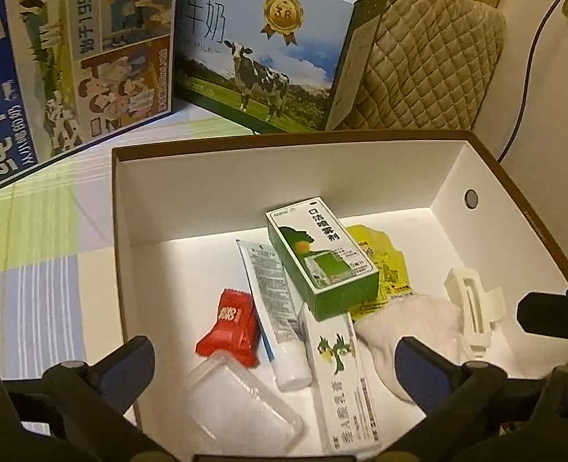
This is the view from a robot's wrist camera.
- camera distance difference the white plastic clip at [474, 305] vs the green dragon at [345, 383] (centimeters): 7
- nearer of the quilted cover at [431, 51] and point [109, 37]: point [109, 37]
- the open box at [285, 176] depth (centimeters): 37
